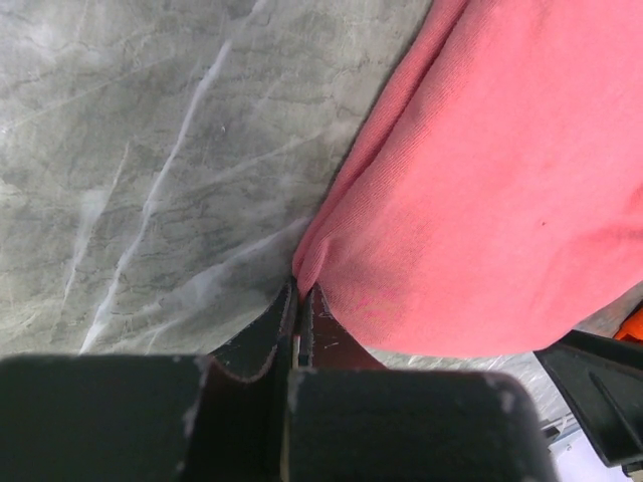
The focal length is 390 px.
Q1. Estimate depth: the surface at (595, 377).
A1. approximately 25.3 centimetres

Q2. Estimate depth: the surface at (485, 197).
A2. approximately 16.0 centimetres

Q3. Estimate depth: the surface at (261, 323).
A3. approximately 10.0 centimetres

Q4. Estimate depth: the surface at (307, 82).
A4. approximately 11.0 centimetres

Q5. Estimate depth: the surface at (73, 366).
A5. approximately 3.3 centimetres

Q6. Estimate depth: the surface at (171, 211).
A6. approximately 11.2 centimetres

